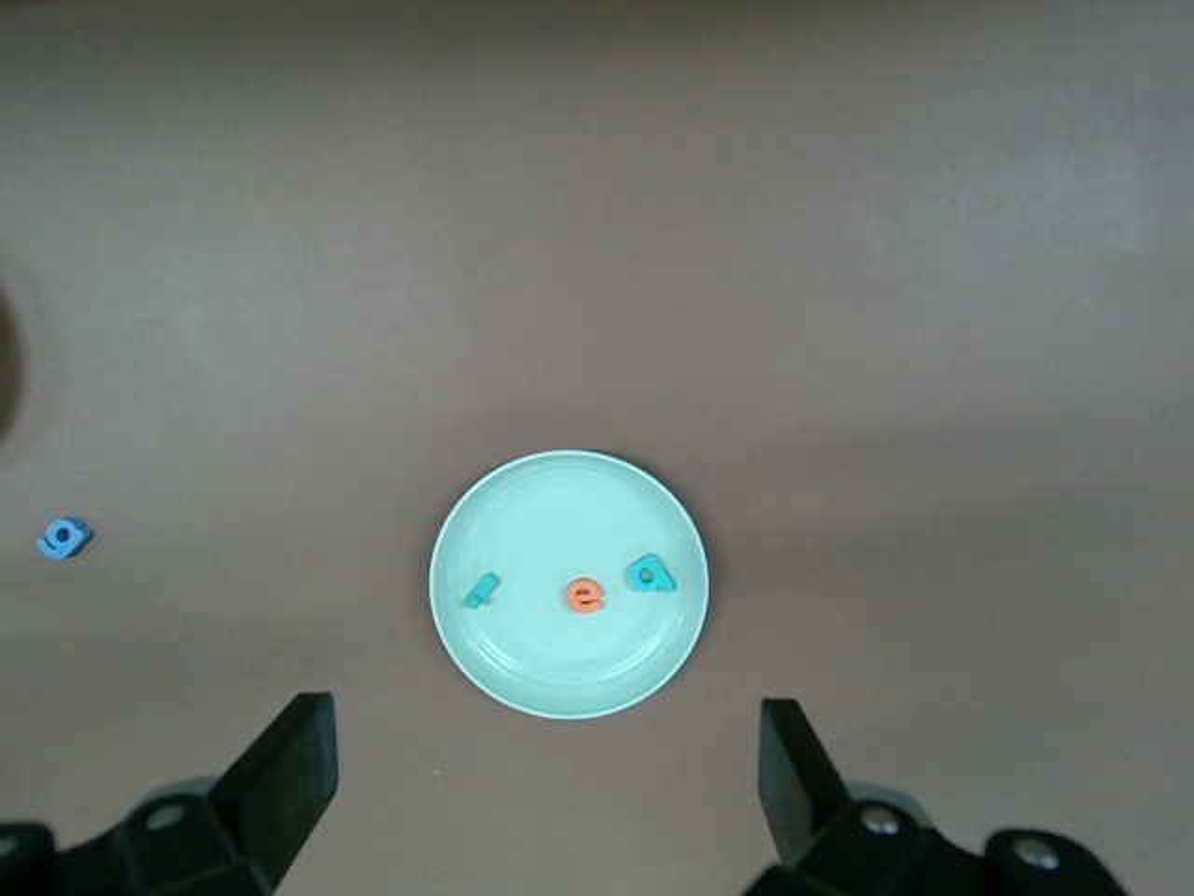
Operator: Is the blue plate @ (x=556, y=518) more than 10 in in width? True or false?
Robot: false
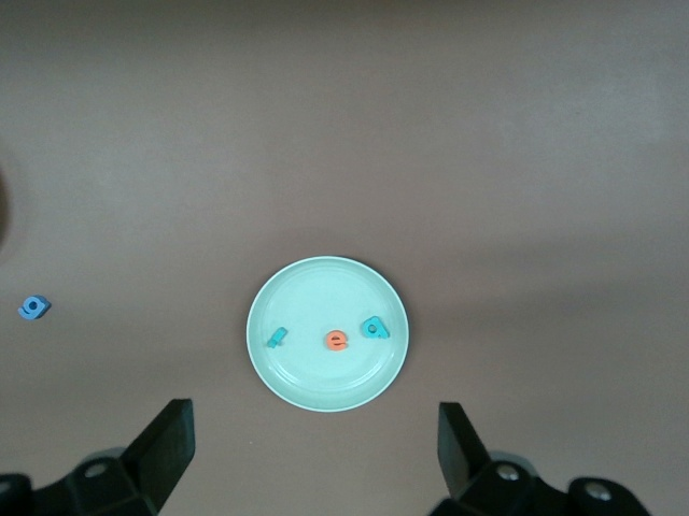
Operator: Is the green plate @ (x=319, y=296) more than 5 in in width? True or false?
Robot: true
